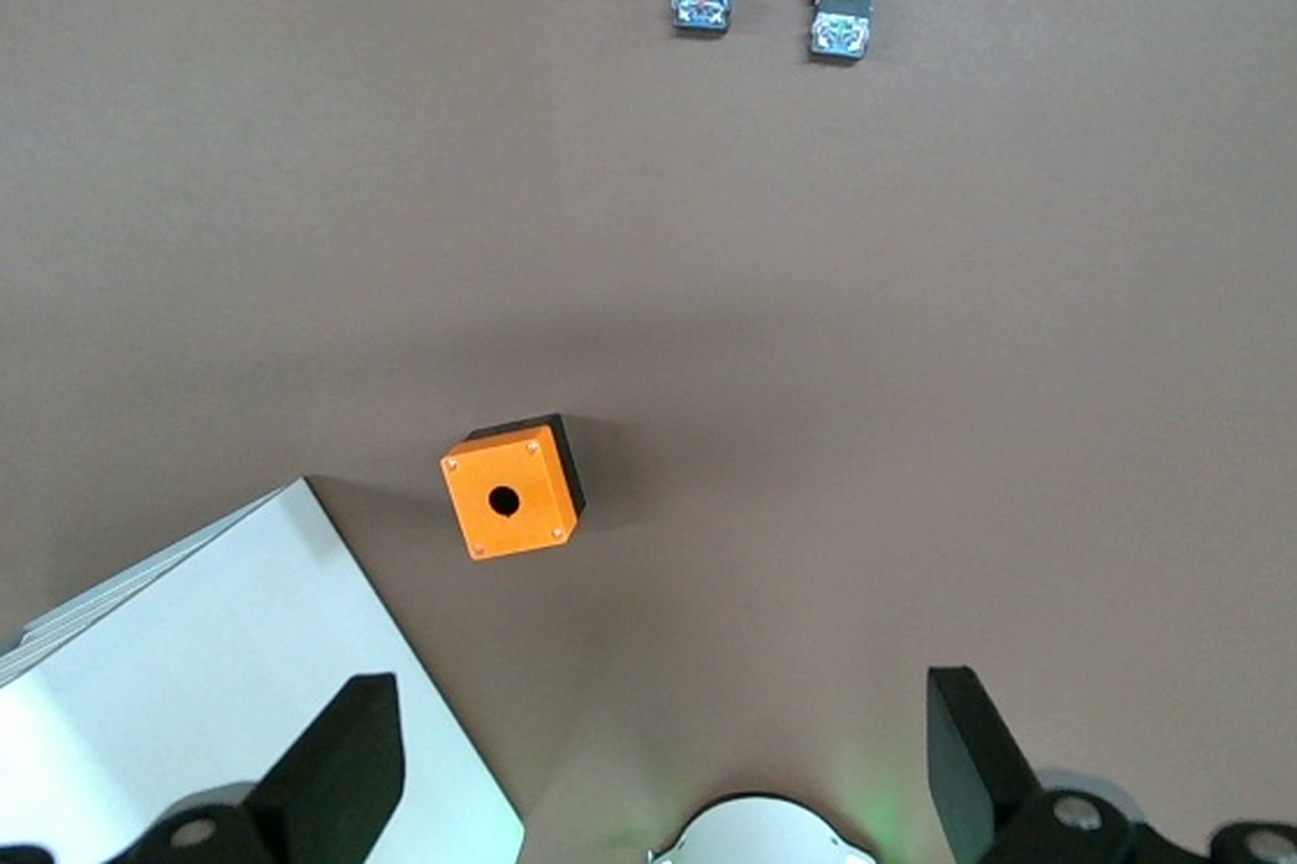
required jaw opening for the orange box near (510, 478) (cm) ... 8.6
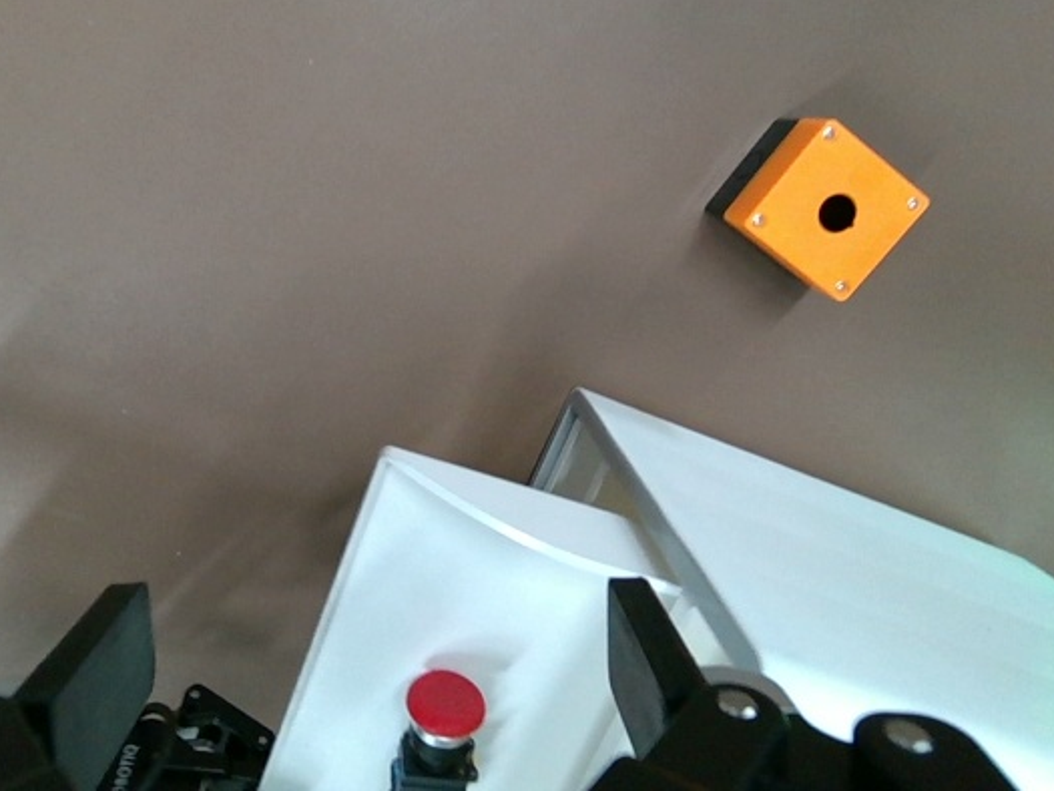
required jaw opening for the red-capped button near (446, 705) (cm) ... 3.5
